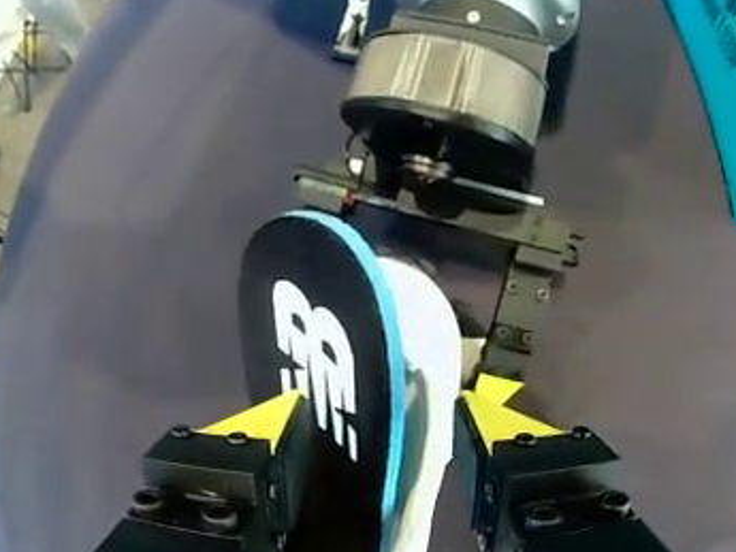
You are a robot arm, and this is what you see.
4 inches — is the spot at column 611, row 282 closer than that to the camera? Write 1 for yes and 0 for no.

0

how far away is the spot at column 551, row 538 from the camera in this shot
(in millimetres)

About 65 millimetres.

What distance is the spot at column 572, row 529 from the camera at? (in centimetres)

About 7 centimetres.

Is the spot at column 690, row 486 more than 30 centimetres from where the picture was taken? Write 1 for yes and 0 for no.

0

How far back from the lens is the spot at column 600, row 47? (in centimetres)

About 26 centimetres.

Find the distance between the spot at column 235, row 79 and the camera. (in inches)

About 13 inches.

